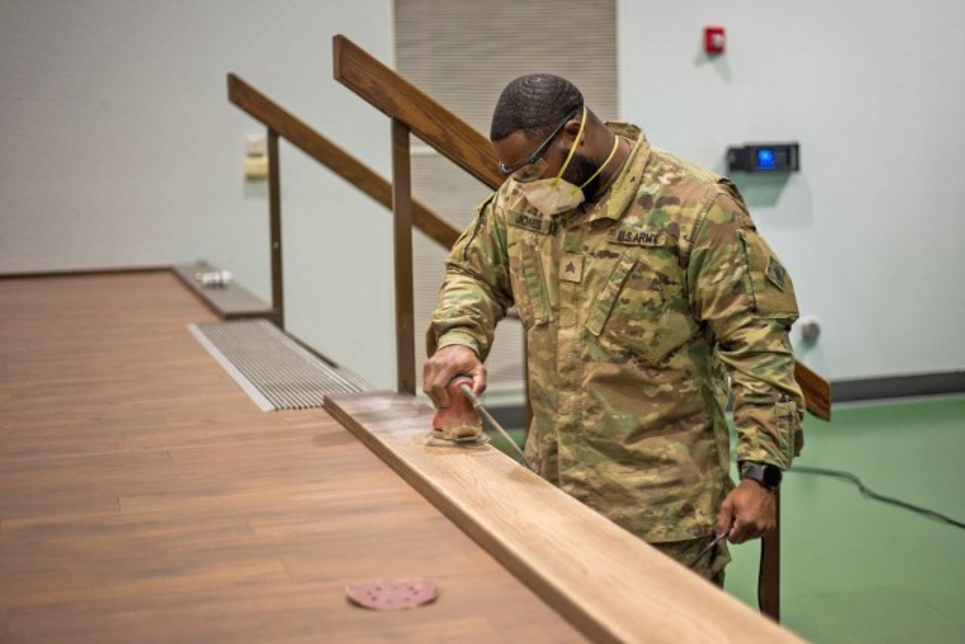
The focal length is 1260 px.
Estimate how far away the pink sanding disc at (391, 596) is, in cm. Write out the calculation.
Endpoints: (346, 598), (439, 592)
Real span ≈ 11.9 cm
Span in pixels = sqrt((439 - 346)^2 + (598 - 592)^2) = 93 px
Depth = focal length * real span / span in pixels = 1260 * 11.9 / 93 = 161.2 cm
